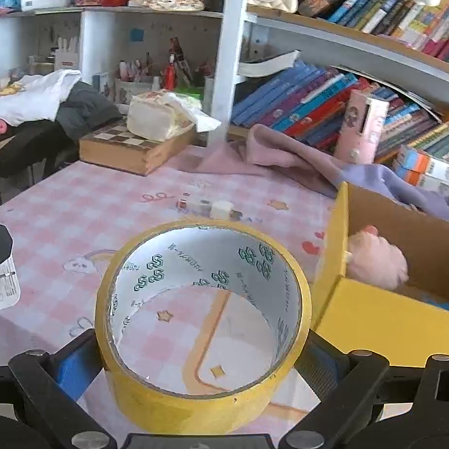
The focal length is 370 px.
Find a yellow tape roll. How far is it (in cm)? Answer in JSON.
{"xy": [229, 256], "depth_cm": 15.5}
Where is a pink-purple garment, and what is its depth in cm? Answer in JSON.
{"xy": [267, 150], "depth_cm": 66.4}
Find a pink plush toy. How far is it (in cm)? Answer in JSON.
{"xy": [376, 262], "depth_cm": 38.8}
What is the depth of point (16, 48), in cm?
101.1
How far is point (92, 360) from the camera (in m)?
0.111
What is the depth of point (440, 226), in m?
0.397
